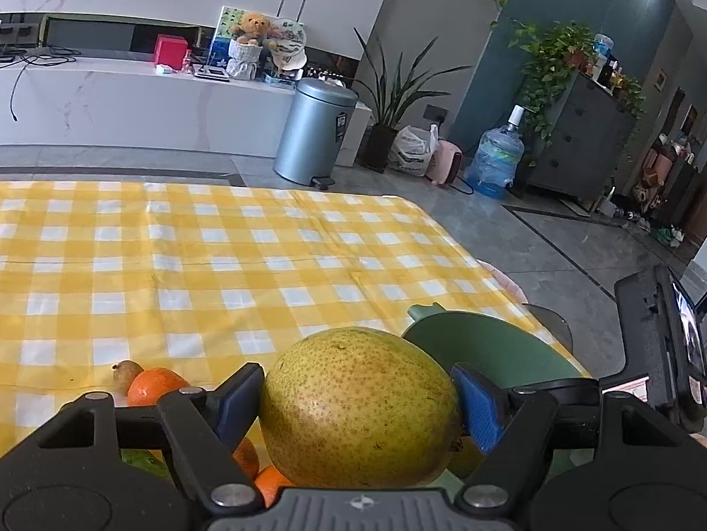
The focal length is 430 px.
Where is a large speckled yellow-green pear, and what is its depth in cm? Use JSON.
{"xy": [360, 408], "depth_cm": 10.8}
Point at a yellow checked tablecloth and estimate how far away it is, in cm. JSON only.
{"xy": [129, 258], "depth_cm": 38.1}
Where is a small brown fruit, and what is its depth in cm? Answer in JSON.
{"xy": [126, 373], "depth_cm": 25.7}
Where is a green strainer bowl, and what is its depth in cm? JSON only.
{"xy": [504, 353], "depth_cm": 36.7}
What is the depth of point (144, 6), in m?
1.352
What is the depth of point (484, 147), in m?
2.419
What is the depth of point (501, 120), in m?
2.630
